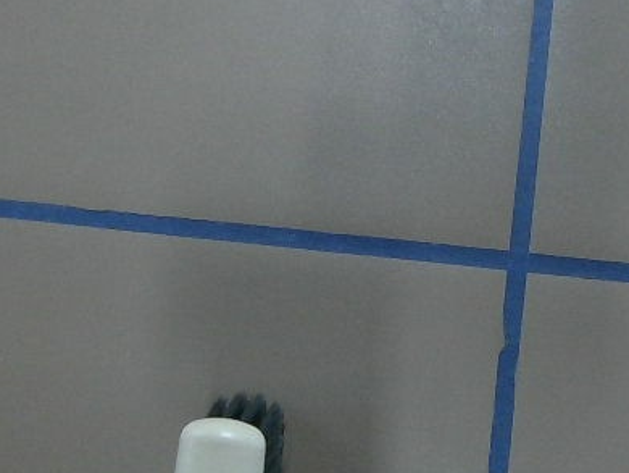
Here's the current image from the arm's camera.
How far from the camera would you say the spot at pixel (174, 20) is? (in cm) Round it. Write numbers in words.
Answer:
Forty-one centimetres.
Give me the depth of the spot at pixel (300, 383). (in cm) Round it. Write numbers in words.
Answer:
Thirty-nine centimetres.
Need depth of the spot at pixel (387, 173) from the camera. (in cm) Round it. Write numbers in words.
Answer:
Thirty-nine centimetres.
Depth to the spot at pixel (587, 291), please. (in cm) Round it. Write numbers in words.
Answer:
Thirty-seven centimetres.
depth of the spot at pixel (168, 178)
(in cm) Round it. Write numbers in words.
Answer:
Forty-one centimetres.
Please determine how far apart the spot at pixel (387, 173) and the spot at pixel (174, 20) are. (in cm) Round it. Write numbers in words.
Answer:
Fourteen centimetres.
Depth of the spot at pixel (236, 92) from the viewer? (in cm) Round it. Write numbers in words.
Answer:
Forty centimetres.
Say the depth of the spot at pixel (191, 309). (in cm) Round it. Write numbers in words.
Answer:
Forty centimetres.
